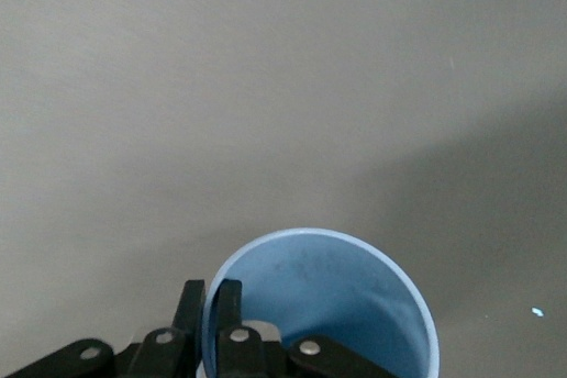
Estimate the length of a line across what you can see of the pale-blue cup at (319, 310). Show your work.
Physical size ≈ 7.5 cm
Edge pixels: (205, 306), (430, 314)
Apparent size = sqrt((430 - 205)^2 + (314 - 306)^2) = 225 px
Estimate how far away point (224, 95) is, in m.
0.249
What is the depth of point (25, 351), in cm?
37.2
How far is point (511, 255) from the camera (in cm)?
24.8
